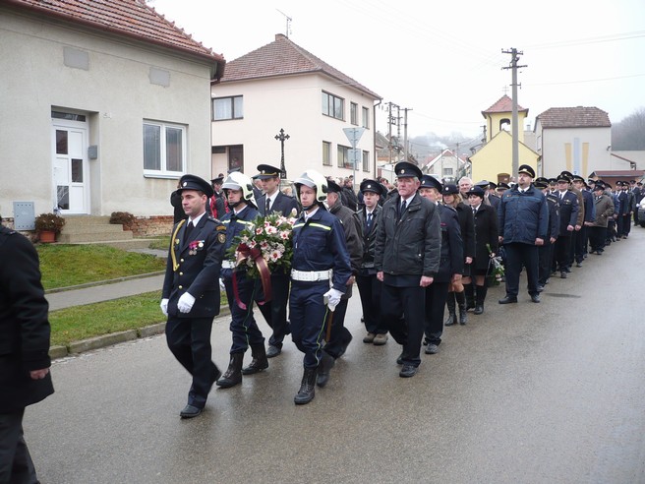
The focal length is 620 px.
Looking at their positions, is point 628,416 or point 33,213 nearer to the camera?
point 628,416

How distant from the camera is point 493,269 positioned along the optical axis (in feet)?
38.8

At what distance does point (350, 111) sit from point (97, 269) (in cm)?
3128

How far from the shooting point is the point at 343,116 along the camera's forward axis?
4122 cm

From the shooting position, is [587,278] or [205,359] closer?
[205,359]

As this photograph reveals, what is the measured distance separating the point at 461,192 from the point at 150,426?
24.2ft

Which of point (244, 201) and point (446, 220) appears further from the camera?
point (446, 220)

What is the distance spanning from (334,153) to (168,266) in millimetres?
34678

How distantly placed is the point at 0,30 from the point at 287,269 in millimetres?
11905

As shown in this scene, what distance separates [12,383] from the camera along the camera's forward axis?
3.43 metres

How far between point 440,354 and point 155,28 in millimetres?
15030

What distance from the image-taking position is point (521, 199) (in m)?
10.9

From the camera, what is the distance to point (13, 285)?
3.36 meters

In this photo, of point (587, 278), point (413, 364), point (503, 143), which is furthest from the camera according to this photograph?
point (503, 143)

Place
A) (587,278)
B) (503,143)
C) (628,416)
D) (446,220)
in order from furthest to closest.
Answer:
(503,143)
(587,278)
(446,220)
(628,416)

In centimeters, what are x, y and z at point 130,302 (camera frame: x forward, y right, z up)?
(1035, -320, -101)

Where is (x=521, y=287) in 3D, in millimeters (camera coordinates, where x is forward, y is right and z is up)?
(12820, 4105, -943)

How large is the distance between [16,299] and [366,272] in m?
5.10

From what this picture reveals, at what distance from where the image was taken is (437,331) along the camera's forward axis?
7590 mm

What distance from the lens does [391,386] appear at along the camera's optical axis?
624 centimetres

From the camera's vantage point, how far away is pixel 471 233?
9.20m

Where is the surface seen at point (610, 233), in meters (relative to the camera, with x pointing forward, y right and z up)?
(22.08, 10.21, 0.30)

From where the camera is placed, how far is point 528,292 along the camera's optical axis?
11.3 meters
